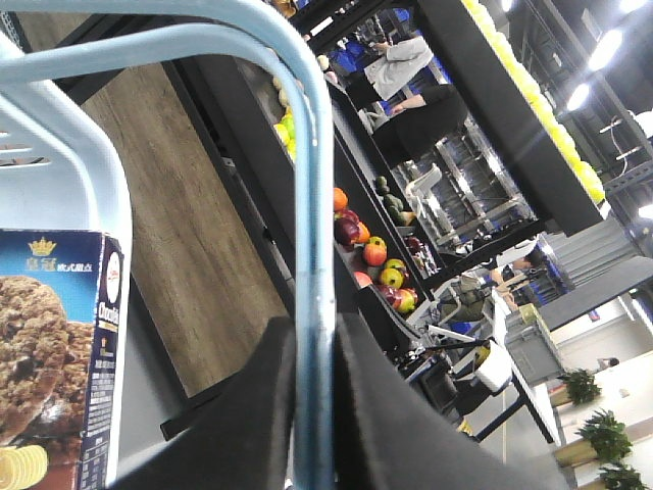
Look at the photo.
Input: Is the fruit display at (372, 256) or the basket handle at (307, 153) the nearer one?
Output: The basket handle
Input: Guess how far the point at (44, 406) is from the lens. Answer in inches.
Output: 10.1 in
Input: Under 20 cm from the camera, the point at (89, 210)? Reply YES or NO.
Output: NO
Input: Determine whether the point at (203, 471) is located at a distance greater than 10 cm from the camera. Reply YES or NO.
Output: NO
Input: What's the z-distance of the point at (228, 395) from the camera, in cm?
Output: 8.1 cm
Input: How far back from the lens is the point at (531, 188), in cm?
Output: 146.9 cm
